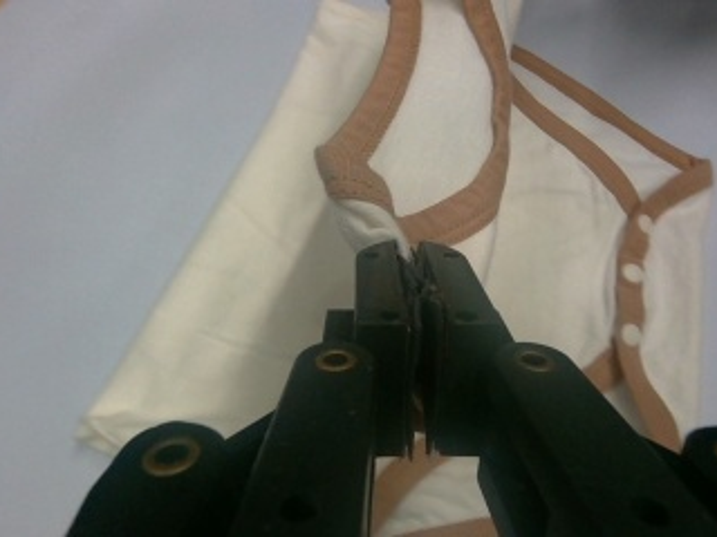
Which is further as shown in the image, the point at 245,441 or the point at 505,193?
the point at 505,193

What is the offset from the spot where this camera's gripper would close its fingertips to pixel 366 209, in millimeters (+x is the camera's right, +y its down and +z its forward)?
(-8, -18, 20)

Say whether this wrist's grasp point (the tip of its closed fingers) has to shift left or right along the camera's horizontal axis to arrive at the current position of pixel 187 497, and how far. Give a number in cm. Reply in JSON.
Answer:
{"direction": "left", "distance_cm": 2.9}

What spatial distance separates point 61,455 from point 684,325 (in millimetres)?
259

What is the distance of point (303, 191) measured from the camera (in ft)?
0.814

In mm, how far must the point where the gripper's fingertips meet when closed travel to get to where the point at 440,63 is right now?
92

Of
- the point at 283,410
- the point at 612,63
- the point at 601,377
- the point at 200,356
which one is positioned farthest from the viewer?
the point at 612,63

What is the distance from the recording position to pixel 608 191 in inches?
9.07

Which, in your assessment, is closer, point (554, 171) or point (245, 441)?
point (245, 441)

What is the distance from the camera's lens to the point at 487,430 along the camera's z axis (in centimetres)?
7.5

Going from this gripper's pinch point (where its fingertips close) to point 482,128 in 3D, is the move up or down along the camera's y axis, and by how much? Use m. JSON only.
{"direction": "up", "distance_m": 0.049}

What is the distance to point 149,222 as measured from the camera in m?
0.249

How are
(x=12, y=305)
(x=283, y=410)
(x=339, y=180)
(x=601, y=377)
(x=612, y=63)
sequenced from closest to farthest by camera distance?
1. (x=283, y=410)
2. (x=339, y=180)
3. (x=601, y=377)
4. (x=12, y=305)
5. (x=612, y=63)

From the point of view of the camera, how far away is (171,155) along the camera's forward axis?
0.270 m

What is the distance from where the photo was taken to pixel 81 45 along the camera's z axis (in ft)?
1.069

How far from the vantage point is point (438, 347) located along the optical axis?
0.082 meters

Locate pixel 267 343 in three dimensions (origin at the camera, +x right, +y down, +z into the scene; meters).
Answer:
(-0.039, 0.032, 0.210)

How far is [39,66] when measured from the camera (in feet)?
1.047

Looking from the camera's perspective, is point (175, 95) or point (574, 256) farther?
point (175, 95)

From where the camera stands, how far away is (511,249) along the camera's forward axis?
22.1 cm

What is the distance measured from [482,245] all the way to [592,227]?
96 millimetres

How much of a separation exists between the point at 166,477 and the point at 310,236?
183 mm

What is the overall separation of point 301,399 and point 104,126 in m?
0.282

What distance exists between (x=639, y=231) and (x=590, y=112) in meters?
0.078

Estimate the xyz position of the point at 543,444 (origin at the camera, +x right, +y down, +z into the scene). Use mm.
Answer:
(22, 21, 57)

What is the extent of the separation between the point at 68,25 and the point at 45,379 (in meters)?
0.261

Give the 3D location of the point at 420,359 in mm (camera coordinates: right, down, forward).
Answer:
(11, 17, 89)
